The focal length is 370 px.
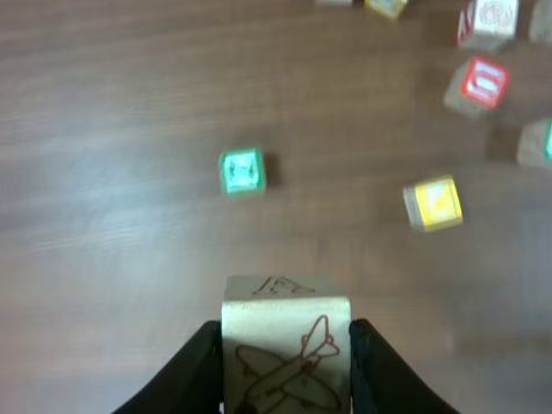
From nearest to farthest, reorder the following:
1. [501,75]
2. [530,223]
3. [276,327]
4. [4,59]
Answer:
[276,327], [501,75], [530,223], [4,59]

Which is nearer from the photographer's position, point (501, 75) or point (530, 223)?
point (501, 75)

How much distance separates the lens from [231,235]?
30.6 centimetres

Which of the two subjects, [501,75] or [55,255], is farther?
[55,255]

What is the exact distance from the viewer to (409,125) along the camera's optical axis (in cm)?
29.9

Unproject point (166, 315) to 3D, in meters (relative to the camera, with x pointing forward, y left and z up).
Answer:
(0.309, 0.090, -0.089)

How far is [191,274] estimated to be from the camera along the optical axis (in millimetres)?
308

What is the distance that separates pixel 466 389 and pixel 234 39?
0.343m

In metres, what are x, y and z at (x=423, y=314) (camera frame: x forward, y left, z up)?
(0.298, -0.120, -0.087)

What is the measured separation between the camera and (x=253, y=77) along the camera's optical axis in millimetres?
305

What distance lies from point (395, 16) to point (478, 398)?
1.046 ft

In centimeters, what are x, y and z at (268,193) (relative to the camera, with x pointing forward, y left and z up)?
(30.5, 0.6, 1.1)

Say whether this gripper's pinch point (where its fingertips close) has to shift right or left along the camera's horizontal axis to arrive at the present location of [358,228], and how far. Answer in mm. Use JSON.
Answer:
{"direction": "right", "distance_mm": 65}

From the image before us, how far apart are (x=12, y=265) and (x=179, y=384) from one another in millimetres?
325

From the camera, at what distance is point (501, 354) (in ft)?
0.968

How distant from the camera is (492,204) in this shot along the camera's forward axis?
29.6 cm

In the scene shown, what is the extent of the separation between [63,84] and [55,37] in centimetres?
4.0

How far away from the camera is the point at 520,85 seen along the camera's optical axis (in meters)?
0.294

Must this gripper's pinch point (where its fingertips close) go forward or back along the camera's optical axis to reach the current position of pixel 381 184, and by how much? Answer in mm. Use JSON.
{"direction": "forward", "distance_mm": 205}

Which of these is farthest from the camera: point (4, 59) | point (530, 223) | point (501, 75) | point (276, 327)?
point (4, 59)

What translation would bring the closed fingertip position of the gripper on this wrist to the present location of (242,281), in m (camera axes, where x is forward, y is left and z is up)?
(0.011, 0.012, 0.013)

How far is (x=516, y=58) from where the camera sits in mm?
294

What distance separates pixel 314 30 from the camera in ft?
0.993

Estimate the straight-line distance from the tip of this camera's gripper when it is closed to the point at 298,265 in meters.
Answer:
0.210

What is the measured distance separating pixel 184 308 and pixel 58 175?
0.153 m

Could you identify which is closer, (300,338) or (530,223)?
(300,338)

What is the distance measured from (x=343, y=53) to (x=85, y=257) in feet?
0.885
